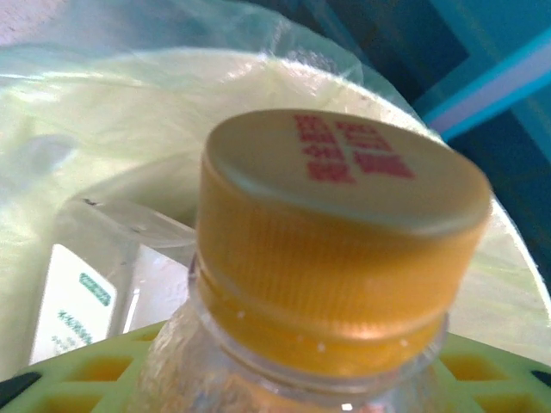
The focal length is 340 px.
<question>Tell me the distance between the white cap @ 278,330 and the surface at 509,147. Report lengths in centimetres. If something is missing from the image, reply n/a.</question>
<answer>n/a</answer>
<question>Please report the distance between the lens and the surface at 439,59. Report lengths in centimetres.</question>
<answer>16.0 cm</answer>
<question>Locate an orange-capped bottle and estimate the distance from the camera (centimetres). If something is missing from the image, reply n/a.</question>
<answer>336,258, 4.8 cm</answer>
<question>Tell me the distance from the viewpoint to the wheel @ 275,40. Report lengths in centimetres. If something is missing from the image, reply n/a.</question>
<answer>n/a</answer>
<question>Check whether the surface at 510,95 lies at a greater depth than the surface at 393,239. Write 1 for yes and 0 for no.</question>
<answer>1</answer>
